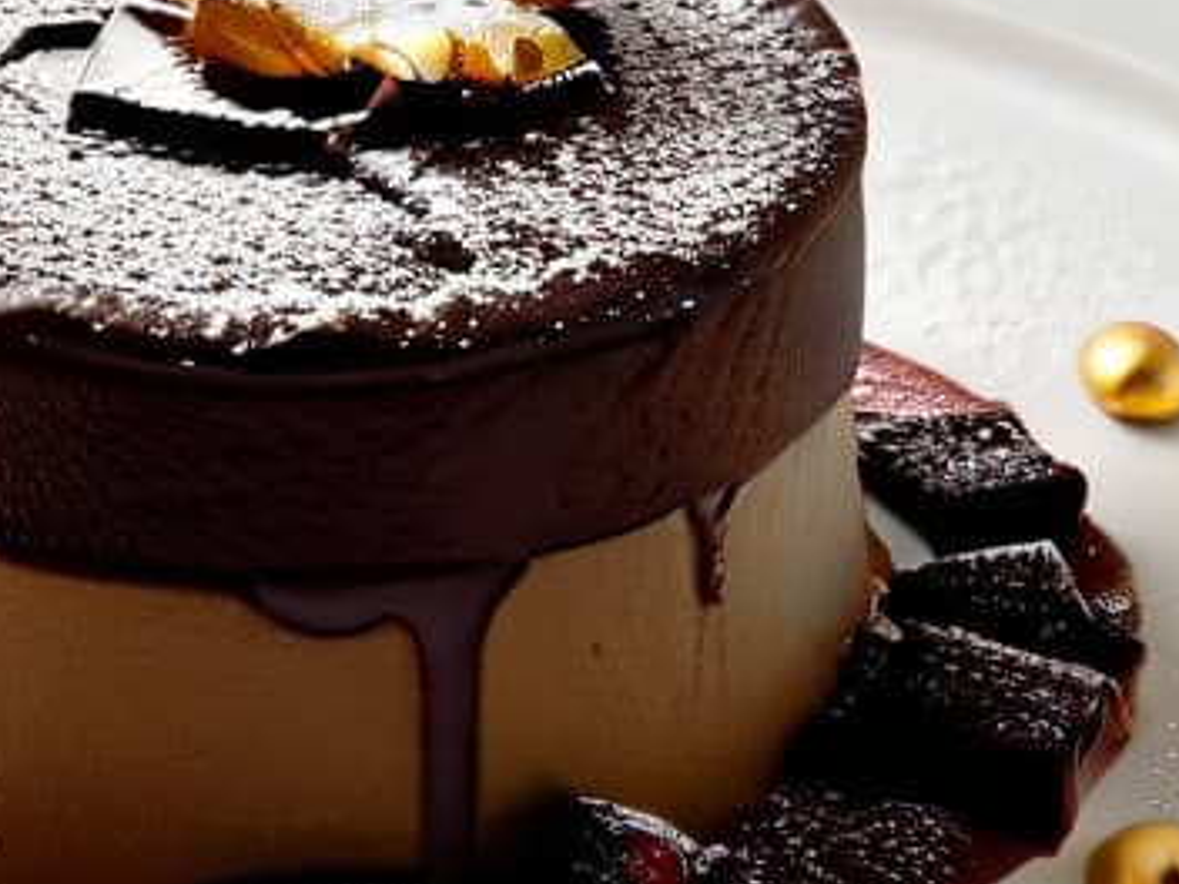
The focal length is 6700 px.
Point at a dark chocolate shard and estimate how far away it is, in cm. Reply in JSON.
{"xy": [959, 728], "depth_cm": 44.8}
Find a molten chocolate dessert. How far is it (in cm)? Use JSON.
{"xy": [209, 477], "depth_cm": 42.7}
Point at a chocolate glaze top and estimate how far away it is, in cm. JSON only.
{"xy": [222, 286], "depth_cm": 42.8}
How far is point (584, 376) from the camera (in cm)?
43.0
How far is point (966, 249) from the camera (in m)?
0.512
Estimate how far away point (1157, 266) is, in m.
0.508
